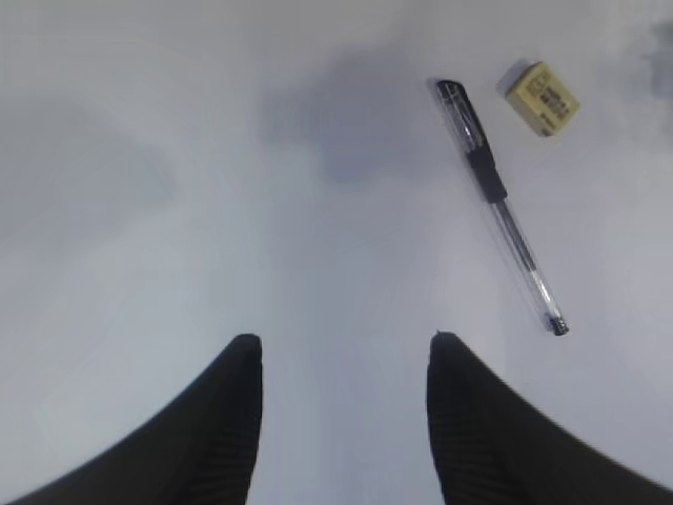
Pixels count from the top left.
The eraser at x=542, y=97 — how wide is it in reality? Reply in plain English.
A gripper closing on the eraser at x=542, y=97 needs an opening of about 1.4 inches.
What distance separates the eraser at x=542, y=97 from the camera? Reply in plain English.
Relative to the camera, the eraser at x=542, y=97 sits at a depth of 10.4 inches.
How far apart, point to point, are the pen at x=501, y=205 and the eraser at x=542, y=97? Reply in plain English.
Measured point to point, the pen at x=501, y=205 and the eraser at x=542, y=97 are 2.3 inches apart.
depth of the pen at x=501, y=205
Reply in plain English.
The camera's distance to the pen at x=501, y=205 comes out to 10.8 inches.
